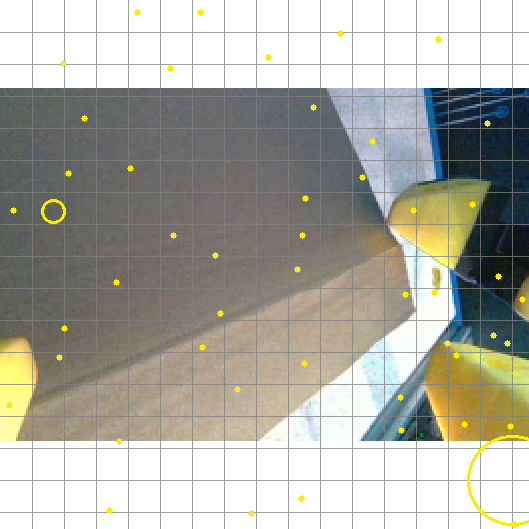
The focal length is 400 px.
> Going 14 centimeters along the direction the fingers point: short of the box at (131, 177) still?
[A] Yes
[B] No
B
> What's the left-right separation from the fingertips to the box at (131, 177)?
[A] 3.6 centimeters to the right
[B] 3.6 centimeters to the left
B
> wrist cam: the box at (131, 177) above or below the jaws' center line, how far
2.0 centimeters up.
